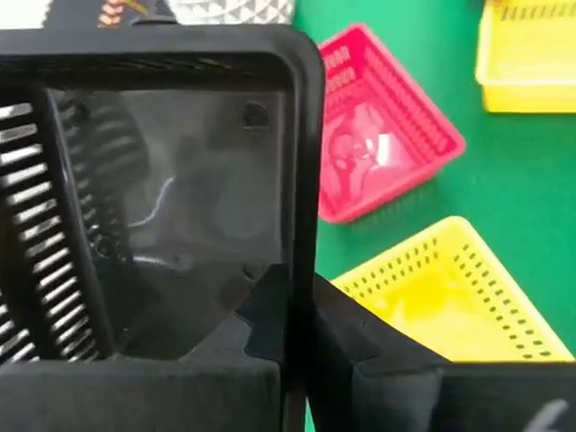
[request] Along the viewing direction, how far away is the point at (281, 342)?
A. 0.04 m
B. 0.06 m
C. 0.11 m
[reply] B
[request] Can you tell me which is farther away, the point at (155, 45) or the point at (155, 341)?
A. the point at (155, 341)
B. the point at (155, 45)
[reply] A
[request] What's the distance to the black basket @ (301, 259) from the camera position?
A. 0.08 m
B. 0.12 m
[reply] A
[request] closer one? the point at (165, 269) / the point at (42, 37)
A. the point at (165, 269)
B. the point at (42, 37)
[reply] B
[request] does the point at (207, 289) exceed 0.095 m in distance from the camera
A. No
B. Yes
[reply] B
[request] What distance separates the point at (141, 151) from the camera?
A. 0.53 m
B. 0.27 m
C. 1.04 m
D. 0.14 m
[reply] D
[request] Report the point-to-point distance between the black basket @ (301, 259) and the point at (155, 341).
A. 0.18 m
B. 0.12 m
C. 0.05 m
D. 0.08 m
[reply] B
